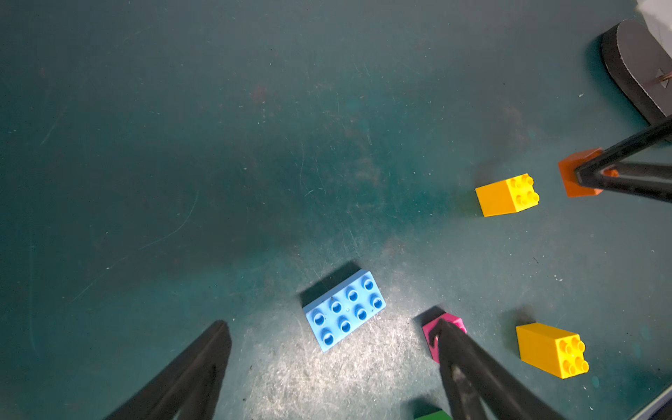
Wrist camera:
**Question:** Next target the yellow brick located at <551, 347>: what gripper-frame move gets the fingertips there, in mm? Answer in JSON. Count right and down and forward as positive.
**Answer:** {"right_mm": 204, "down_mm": 122, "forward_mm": 77}

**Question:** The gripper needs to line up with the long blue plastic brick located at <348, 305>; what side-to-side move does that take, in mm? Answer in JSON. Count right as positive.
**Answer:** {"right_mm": 12}

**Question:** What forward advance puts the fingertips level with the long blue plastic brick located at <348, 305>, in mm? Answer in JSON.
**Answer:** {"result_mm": 72}

